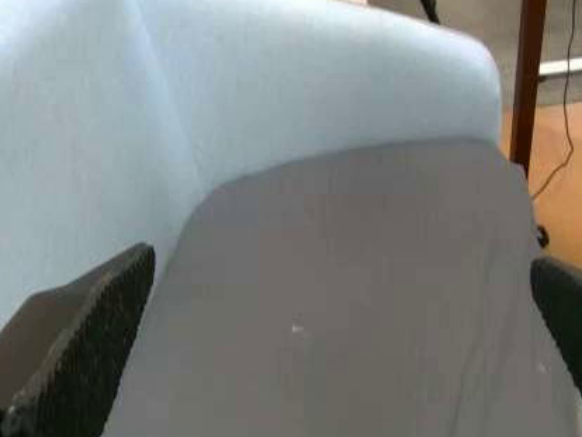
> Check whether the distance from the camera to the point at (42, 307) is below 0.14 m. Reply YES or NO.
YES
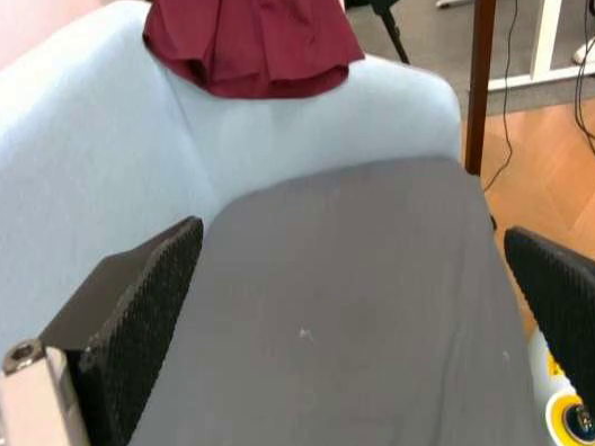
> Check whether the distance from the camera to the point at (7, 132) is below 1.1 m. Reply YES or NO.
YES
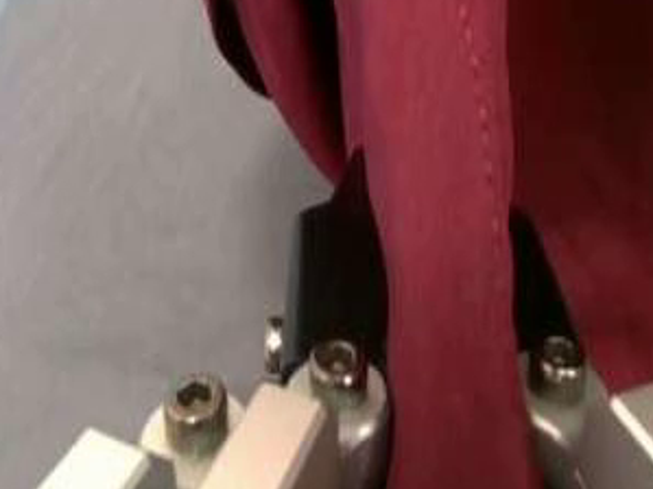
> Check whether the distance from the camera to the point at (614, 435) is below 0.06 m. Reply YES or NO.
NO
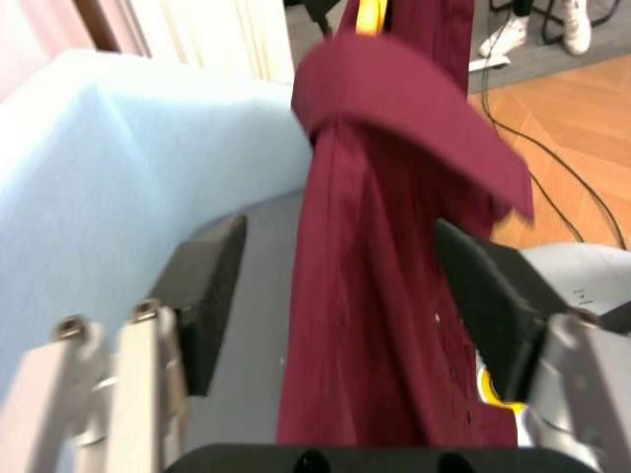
> Check whether the distance from the camera to the point at (100, 279) is below 0.2 m. Reply YES or NO.
NO
